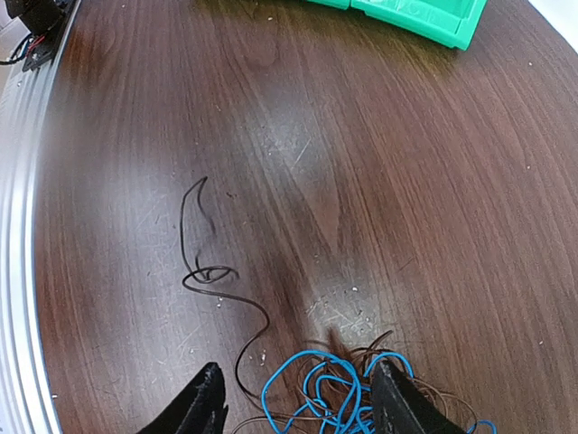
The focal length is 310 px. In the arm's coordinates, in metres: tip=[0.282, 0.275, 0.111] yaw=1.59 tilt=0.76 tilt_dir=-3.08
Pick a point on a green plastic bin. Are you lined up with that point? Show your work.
Green plastic bin: pixel (448, 22)
Spot straight below the gripper: (304, 352)
Error right in the picture ≈ 0.145 m
Error up in the picture ≈ 0.262 m
Picture right, in the arm's axes = (cos(yaw), sin(yaw)) = (cos(1.59), sin(1.59)) = (-0.019, 1.000)
Picture up, in the arm's axes = (-sin(yaw), cos(yaw)) = (-1.000, -0.019)
Move = error right * picture right + error up * picture up = 0.145 * (-0.019, 1.000) + 0.262 * (-1.000, -0.019) = (-0.265, 0.140) m
Goal = tip + move = (0.282, 0.275) + (-0.265, 0.140) = (0.017, 0.415) m
Distance to move = sqrt((-0.265)^2 + 0.140^2) = 0.300 m
Lined up (within 0.02 m)? 0.300 >= 0.02, so no
